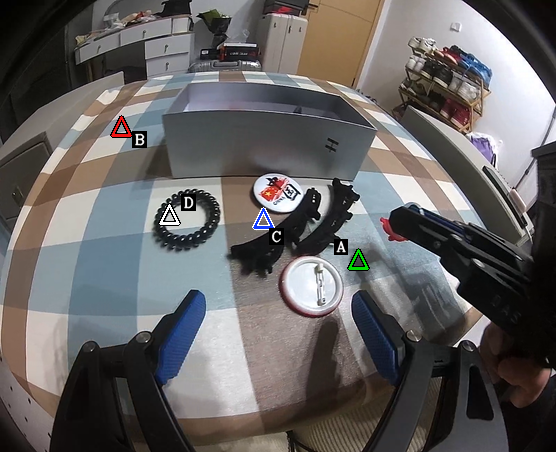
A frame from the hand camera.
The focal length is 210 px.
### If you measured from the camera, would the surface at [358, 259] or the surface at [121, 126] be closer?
surface at [358, 259]

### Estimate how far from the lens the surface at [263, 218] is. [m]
0.163

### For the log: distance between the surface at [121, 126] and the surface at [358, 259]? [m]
0.355

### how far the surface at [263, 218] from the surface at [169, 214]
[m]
0.074

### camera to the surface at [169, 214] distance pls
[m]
0.150

